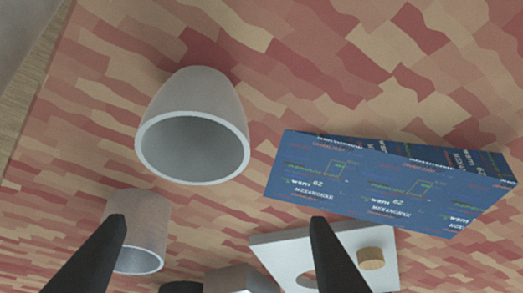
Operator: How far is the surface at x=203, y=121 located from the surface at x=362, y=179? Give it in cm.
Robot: 10.5
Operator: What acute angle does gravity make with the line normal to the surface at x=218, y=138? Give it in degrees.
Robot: 76
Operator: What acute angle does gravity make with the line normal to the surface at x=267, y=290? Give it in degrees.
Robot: 90
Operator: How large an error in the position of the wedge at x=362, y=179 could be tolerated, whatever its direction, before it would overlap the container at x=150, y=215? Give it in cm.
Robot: 6.8
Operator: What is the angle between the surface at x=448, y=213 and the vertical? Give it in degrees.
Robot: 80
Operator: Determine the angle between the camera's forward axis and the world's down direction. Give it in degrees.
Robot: 49
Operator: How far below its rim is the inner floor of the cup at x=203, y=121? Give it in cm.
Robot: 3.6
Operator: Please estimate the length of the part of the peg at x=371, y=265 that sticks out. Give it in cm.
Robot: 1.1
